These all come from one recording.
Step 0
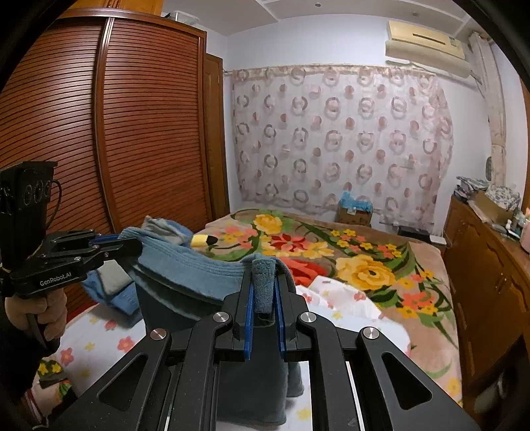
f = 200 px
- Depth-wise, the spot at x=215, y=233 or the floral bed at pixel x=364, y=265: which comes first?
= floral bed at pixel x=364, y=265
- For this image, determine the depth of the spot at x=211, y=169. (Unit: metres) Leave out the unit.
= 1.37
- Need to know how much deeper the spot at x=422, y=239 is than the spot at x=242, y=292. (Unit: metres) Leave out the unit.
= 1.42
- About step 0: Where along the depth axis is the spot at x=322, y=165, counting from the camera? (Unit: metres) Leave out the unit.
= 1.91
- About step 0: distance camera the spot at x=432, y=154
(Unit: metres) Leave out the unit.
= 1.36
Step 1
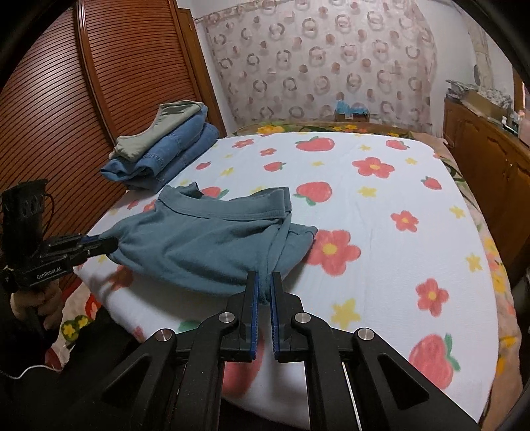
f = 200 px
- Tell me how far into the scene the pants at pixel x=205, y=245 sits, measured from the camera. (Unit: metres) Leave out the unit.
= 0.17
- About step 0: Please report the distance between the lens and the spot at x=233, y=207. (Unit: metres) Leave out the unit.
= 2.51
